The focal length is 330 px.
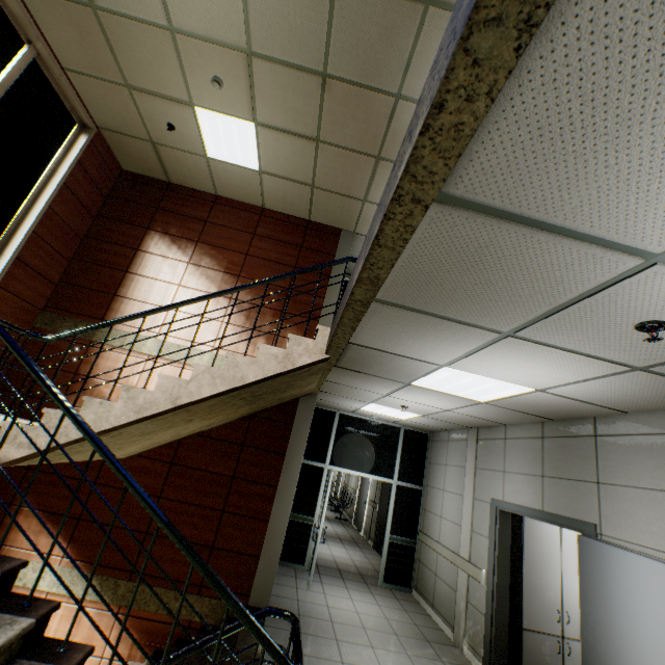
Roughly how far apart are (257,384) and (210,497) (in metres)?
2.93

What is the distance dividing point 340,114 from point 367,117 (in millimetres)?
395

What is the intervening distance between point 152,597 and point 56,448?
128 inches

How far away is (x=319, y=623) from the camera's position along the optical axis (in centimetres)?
479

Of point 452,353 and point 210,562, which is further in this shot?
point 210,562

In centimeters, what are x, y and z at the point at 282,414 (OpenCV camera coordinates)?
(-88, 142, 581)

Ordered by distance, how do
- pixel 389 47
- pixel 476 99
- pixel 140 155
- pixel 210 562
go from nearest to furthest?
pixel 476 99 < pixel 389 47 < pixel 210 562 < pixel 140 155

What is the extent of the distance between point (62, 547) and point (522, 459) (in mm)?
5158

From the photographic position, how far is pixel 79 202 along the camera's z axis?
6.03m

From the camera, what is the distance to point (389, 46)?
12.8 ft

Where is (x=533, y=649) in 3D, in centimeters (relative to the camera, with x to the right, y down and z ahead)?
(273, 431, 452)

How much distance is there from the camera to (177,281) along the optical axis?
633 cm

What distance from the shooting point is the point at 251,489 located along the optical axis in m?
5.37

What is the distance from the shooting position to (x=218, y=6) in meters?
3.90

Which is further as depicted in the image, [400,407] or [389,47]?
[400,407]

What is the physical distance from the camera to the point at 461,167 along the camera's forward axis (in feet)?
3.89

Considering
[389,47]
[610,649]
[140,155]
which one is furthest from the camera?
[140,155]

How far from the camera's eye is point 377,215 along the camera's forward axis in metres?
1.62

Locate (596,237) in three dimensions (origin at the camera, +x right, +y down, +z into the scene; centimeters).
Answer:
(109, -39, 136)

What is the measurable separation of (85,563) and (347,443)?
194 inches

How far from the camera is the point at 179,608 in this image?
6.79 ft

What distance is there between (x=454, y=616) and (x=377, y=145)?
7567mm

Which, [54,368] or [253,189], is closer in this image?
[54,368]
